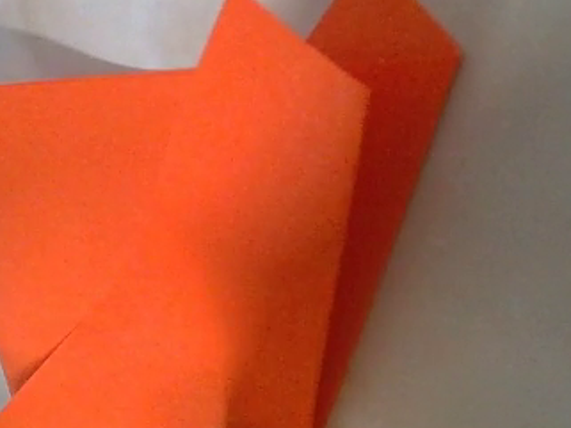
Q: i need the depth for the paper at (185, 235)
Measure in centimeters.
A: 8.5 cm, roughly.
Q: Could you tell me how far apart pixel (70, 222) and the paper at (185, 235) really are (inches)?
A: About 0.9 in, straight-line.
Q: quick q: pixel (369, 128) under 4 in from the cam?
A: yes
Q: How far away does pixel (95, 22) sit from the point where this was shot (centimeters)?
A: Approximately 9.0 cm.
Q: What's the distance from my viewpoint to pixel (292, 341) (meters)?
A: Depth: 0.081 m.
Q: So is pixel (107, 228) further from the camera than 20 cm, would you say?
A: no
